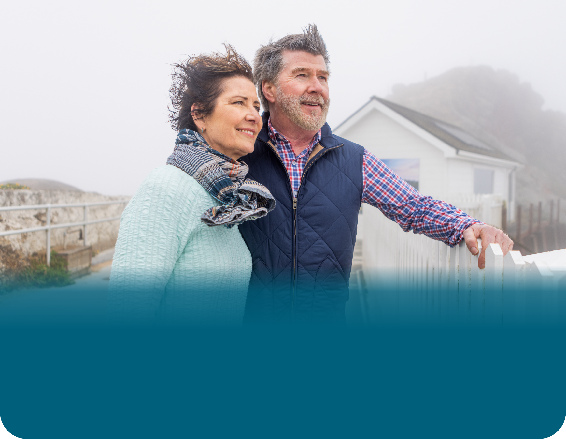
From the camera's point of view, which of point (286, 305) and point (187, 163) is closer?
point (187, 163)

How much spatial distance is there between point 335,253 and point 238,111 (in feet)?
2.82

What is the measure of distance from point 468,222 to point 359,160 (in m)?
0.64

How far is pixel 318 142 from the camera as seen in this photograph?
2.16 meters

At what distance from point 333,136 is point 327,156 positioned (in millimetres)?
168

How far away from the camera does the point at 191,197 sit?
4.59 ft

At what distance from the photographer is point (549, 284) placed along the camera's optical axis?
1188mm

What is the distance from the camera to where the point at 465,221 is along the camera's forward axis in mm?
1863

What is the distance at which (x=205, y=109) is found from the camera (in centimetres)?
161

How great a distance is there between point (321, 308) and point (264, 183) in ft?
2.22

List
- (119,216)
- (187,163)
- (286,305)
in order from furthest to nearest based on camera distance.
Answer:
(119,216)
(286,305)
(187,163)

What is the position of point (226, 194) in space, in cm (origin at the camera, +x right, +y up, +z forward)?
(-20, 9, 146)

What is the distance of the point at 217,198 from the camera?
4.75 feet

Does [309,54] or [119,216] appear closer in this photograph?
[309,54]

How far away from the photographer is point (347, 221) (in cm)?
207

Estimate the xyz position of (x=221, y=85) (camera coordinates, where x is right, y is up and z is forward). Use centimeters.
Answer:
(-24, 53, 161)

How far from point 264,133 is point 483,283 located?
4.15 ft

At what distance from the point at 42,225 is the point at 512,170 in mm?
21694

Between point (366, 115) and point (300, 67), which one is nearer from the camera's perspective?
point (300, 67)

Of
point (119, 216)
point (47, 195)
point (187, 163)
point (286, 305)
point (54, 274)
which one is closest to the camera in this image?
point (187, 163)

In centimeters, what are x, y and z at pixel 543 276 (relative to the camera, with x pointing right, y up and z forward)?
(77, -17, 121)

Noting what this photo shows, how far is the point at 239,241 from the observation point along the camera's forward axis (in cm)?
163

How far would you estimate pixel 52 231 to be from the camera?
9047 millimetres
